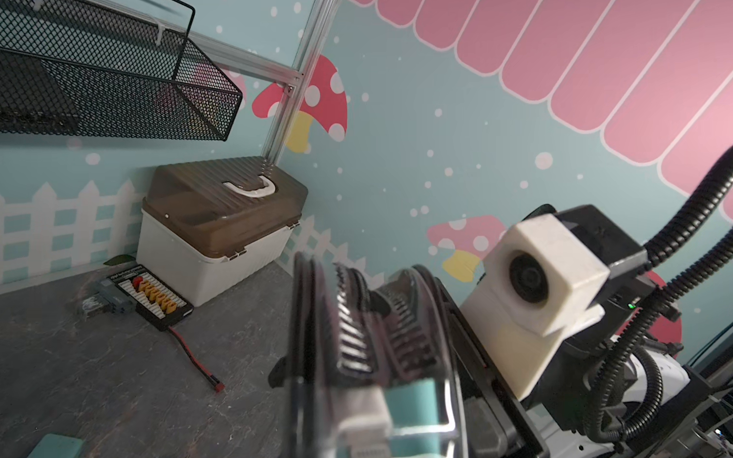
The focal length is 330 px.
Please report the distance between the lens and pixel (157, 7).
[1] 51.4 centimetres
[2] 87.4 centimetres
1
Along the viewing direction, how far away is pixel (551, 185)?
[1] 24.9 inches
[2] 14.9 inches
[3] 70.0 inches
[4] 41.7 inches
1
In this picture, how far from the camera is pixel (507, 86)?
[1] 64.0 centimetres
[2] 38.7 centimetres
1
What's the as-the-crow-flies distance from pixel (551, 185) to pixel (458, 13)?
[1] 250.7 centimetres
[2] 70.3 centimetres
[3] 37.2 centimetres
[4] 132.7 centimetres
3
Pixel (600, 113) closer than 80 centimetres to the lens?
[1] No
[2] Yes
2
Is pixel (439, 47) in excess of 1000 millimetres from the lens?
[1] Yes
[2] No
2
